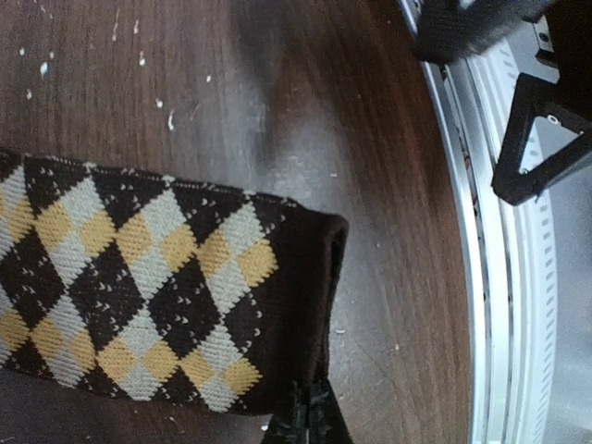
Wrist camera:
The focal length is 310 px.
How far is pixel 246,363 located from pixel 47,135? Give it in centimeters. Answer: 10.9 centimeters
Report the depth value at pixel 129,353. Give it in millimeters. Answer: 86 millimeters
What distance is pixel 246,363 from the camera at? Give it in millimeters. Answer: 100 millimeters
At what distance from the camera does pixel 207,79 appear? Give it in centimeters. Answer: 10.7 centimeters
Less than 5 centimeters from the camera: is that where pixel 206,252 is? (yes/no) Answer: No
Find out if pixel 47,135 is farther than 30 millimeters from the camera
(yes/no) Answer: Yes
